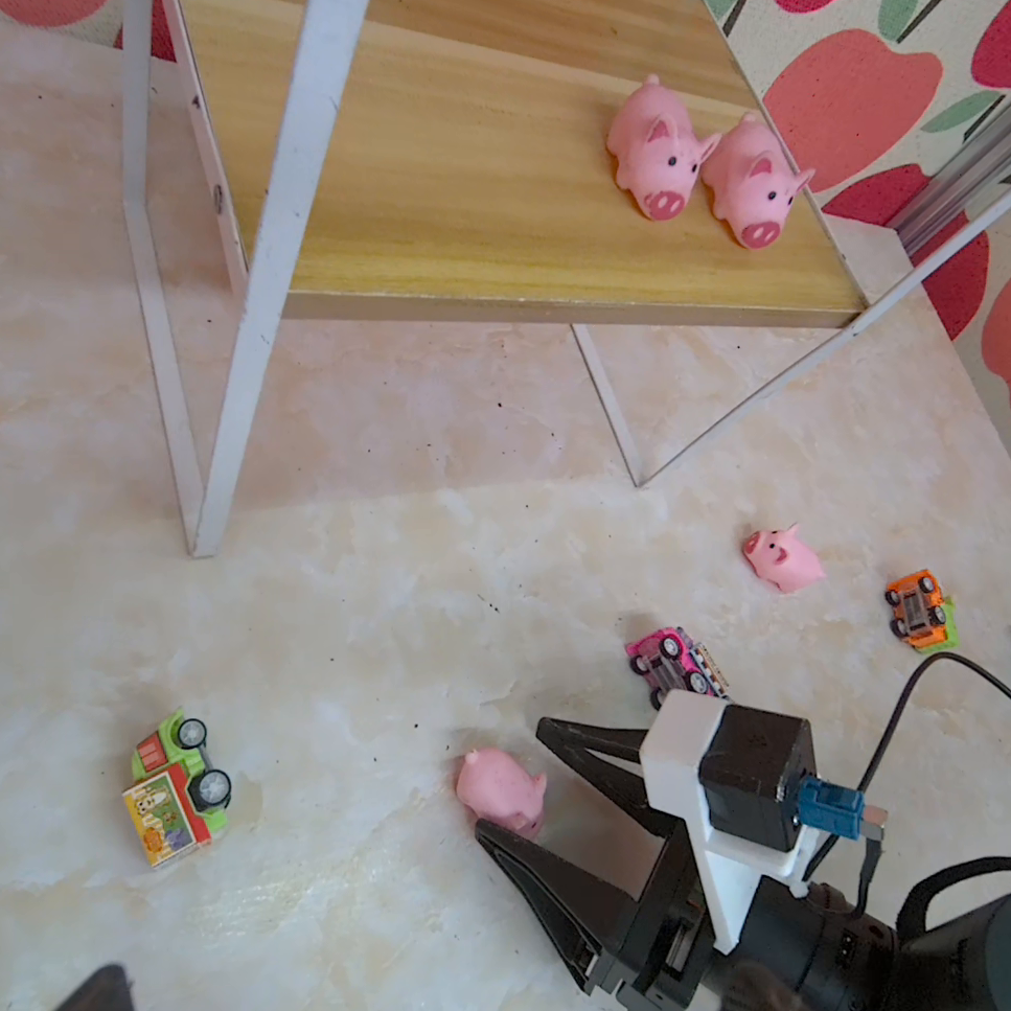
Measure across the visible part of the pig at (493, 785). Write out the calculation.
Physical size ≈ 4.5 cm
Edge pixels: (457, 773), (544, 804)
Size in the image = √((544 - 457)² + (804 - 773)²) = 92 px
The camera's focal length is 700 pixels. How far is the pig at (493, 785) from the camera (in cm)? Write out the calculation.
Distance from the camera = focal length · physical size / size in the image = 700 · 4.5 / 92 = 34.2 cm
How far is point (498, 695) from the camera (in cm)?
36.6
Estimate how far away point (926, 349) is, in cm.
67.9
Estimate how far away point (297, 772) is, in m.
0.31
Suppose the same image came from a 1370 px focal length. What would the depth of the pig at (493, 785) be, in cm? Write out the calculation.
Distance from the camera = focal length · physical size / size in the image = 1370 · 4.5 / 92 = 67.0 cm
